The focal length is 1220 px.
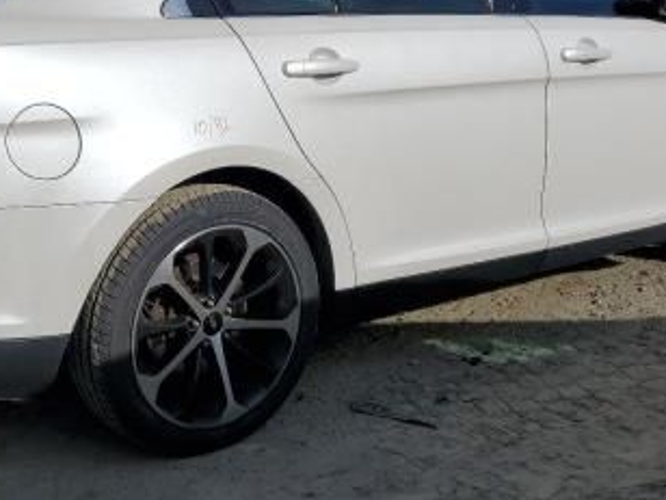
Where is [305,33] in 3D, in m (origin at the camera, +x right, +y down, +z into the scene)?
(-0.08, -0.61, 3.41)

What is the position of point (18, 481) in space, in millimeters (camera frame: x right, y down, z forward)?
(-841, 620, 3201)

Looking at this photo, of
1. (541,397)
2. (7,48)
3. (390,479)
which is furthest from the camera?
(541,397)

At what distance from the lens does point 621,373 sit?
13.7 feet

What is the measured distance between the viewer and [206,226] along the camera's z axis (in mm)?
3189

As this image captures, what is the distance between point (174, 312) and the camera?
3.26 metres

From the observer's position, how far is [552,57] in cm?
407

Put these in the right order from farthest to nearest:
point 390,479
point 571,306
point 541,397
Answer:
1. point 571,306
2. point 541,397
3. point 390,479

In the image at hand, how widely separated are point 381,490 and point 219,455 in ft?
1.55

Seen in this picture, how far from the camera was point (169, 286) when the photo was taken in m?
3.19

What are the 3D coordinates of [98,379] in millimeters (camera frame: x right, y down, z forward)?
(-601, 333, 3078)

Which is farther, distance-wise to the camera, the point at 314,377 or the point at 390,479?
the point at 314,377

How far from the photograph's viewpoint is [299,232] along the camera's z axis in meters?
3.45

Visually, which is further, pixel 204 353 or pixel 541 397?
pixel 541 397

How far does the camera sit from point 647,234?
4.63m

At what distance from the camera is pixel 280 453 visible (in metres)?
3.44

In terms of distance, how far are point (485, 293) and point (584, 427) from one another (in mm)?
1278

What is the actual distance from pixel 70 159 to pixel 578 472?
64.0 inches

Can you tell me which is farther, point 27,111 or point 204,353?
point 204,353

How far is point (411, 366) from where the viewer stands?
4.14 m

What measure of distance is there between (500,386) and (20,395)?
1.65 m

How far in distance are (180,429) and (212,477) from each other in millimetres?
154

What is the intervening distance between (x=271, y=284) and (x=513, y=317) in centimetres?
152
